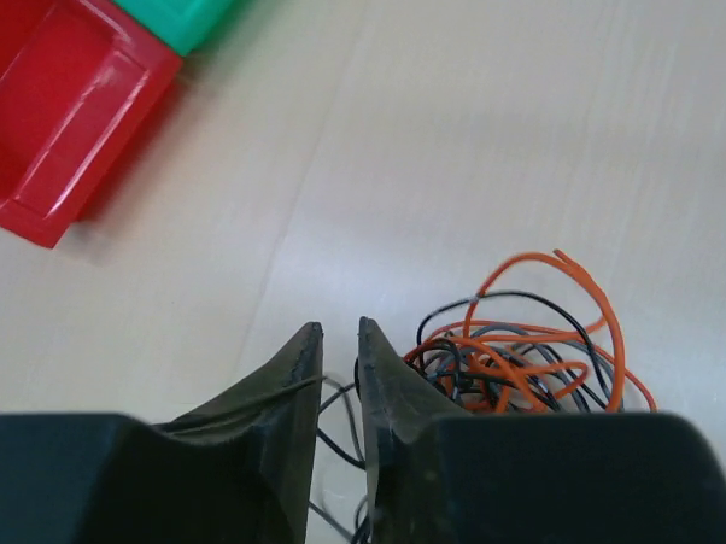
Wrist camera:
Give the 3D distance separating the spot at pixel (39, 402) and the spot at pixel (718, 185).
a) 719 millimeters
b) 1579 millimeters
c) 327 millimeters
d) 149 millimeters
c
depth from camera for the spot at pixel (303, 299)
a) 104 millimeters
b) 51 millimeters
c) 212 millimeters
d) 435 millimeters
c
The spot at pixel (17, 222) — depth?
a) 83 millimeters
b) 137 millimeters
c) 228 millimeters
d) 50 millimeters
c
